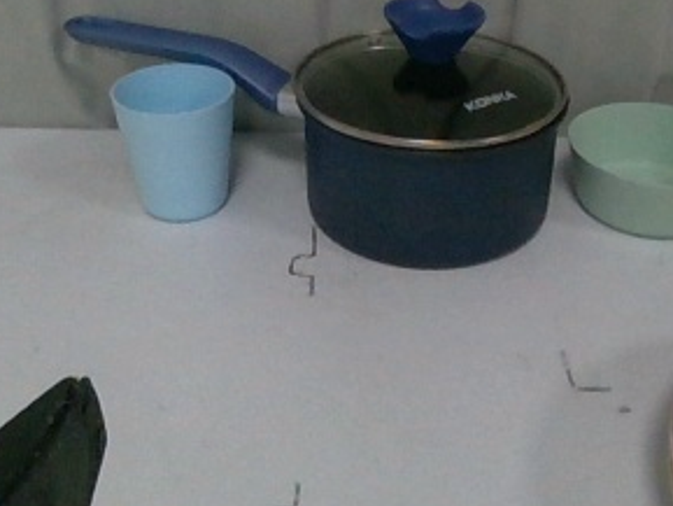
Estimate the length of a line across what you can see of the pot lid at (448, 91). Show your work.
Real size ~ 16.5 cm
Opposite edges: (294, 84), (566, 98)
Size in the image = sqrt((566 - 294)**2 + (98 - 84)**2) = 272 px
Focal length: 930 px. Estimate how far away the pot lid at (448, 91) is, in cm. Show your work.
Depth = focal length * real size / size in the image = 930 * 16.5 / 272 = 56.4 cm
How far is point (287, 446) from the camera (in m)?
0.439
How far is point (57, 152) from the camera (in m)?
0.688
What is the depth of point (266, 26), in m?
0.644
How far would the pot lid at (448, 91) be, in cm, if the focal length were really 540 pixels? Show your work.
Depth = focal length * real size / size in the image = 540 * 16.5 / 272 = 32.8 cm
